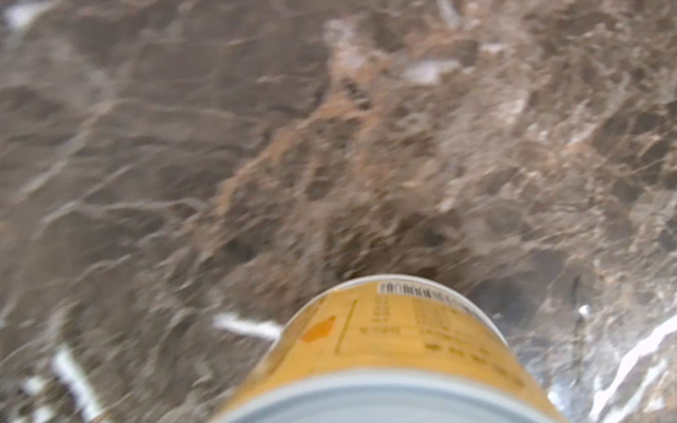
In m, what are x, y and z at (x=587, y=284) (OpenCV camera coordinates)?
(0.082, 0.023, 0.117)

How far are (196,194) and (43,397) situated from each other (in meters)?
0.086

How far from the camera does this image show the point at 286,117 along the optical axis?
128 millimetres

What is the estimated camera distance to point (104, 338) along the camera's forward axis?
13.7cm

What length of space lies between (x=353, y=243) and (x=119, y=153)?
78 millimetres

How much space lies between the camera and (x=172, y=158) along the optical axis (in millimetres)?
133

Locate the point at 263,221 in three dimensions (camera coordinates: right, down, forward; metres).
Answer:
(-0.023, 0.004, 0.130)

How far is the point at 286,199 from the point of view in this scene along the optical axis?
12.8 cm

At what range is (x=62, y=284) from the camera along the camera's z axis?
0.138m

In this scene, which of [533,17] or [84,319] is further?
[84,319]

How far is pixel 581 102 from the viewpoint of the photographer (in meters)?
0.116

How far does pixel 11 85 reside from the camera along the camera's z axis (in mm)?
138

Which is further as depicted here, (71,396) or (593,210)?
(71,396)

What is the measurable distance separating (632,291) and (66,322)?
0.617ft

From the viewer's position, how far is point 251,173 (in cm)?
13.0

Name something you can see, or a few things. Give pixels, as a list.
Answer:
- yellow tin (403,338)

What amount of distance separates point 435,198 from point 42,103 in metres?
0.124
